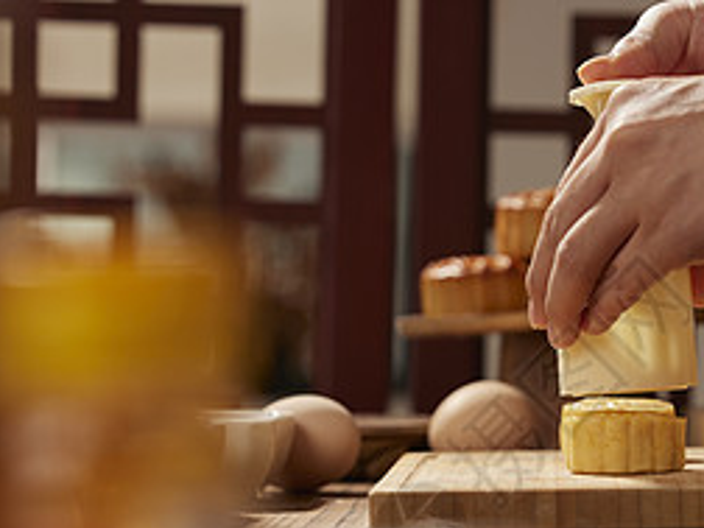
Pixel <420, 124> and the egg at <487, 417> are 0.423m apart.
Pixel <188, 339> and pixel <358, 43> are 1.036m apart.
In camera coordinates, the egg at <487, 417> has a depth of 1.171m.
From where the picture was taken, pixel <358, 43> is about 1.535m away.
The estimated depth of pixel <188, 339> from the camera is 0.525m.
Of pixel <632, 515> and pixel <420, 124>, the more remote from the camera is pixel <420, 124>.
